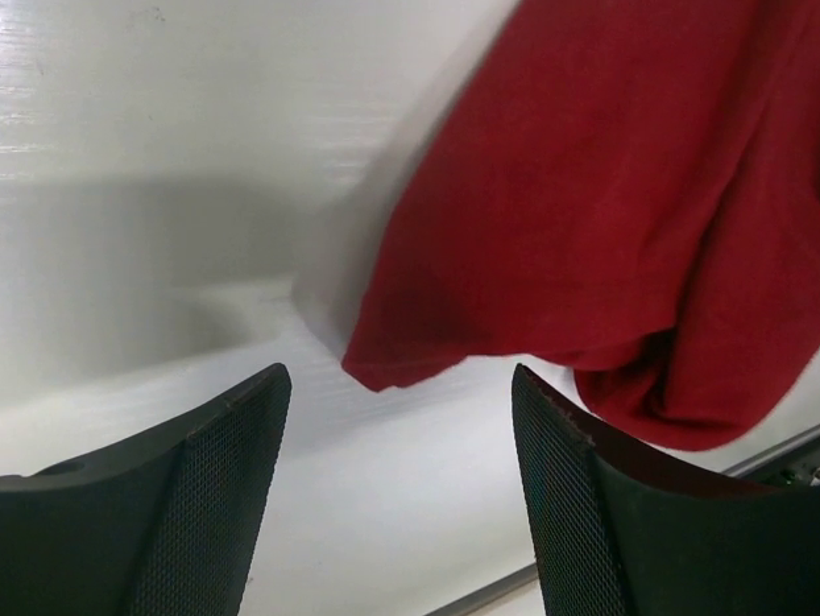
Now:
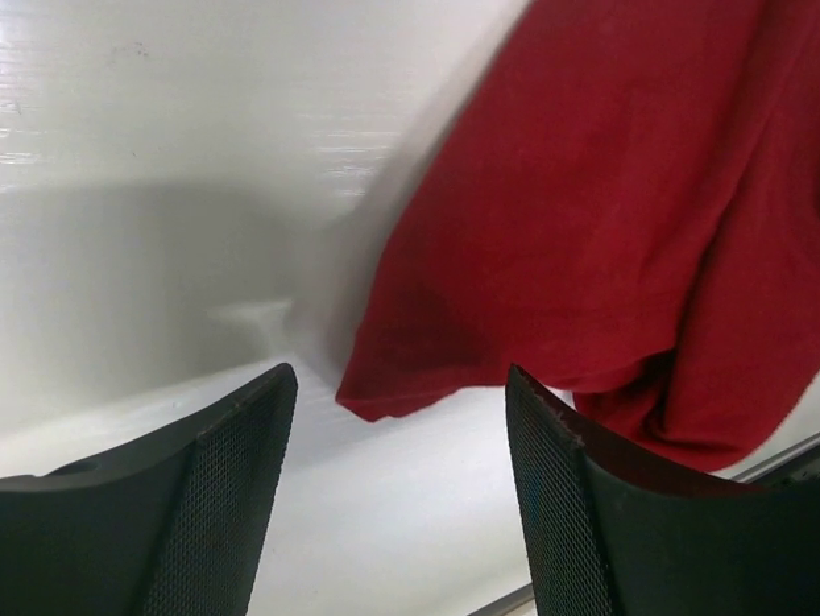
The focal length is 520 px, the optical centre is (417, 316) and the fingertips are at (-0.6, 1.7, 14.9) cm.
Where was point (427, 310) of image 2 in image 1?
[430, 284]
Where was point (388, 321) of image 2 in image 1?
[392, 294]
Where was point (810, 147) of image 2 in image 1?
[808, 130]
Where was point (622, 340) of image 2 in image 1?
[623, 316]
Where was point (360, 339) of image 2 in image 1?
[363, 314]
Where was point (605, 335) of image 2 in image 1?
[606, 311]
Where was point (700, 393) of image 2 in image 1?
[700, 372]
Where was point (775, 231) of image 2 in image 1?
[773, 212]
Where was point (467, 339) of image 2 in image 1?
[471, 310]
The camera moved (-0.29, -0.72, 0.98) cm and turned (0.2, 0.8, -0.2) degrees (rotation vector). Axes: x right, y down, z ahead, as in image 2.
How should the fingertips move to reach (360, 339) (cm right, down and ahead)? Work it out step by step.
Same point in image 1: (363, 314)
Lens distortion: small
With the camera's turn undone = (363, 314) rotated by (-0.2, -0.8, 0.2) degrees = (356, 316)
Shift in y = 316 - 339 = -23 px
Pixels from centre = 316 - 316 = 0 px
Depth = (focal length * move down - pixels from centre * move ahead) / shift = (520 * (-0.72) - 0 * 0.98) / (-23) = (-374.4 - 0) / (-23) = -374.4 / (-23) = 16.3 cm
Right of the camera = (x - centre x) * depth / focal length = (360 - 417) * 16.3 / 520 = -1.8 cm
Down from the camera = (y - centre y) * depth / focal length = (339 - 316) * 16.3 / 520 = 0.7 cm
From the fingertips = (right, down, depth) - fingertips = (-1.8, 0.7, 16.3) - (-0.6, 1.7, 14.9) = (-1.2, -1.0, 1.4) cm
Between the fingers? no
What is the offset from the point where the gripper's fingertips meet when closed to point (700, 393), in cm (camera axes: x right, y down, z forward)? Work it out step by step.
Same point in image 1: (700, 372)
Lens distortion: small
With the camera's turn undone = (700, 372) rotated by (-0.2, -0.8, 0.2) degrees = (691, 374)
Shift in y = 374 - 393 = -19 px
Pixels from centre = 374 - 316 = 58 px
Depth = (focal length * move down - pixels from centre * move ahead) / shift = (520 * (-0.72) - 58 * 0.98) / (-19) = (-374.4 - 56.84) / (-19) = -431.24 / (-19) = 22.7 cm
Right of the camera ~ 12.5 cm
Down from the camera ~ 3.4 cm
From the fingertips = (right, down, depth) - fingertips = (12.5, 3.4, 22.7) - (-0.6, 1.7, 14.9) = (13.1, 1.7, 7.8) cm
Between the fingers? no
